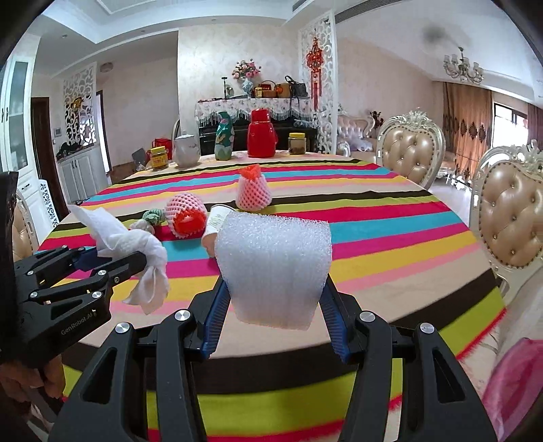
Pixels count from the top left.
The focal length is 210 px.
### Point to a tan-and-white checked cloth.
Not in the image.

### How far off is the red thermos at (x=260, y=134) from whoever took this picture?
Around 91.1 centimetres.

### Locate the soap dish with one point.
No soap dish in this image.

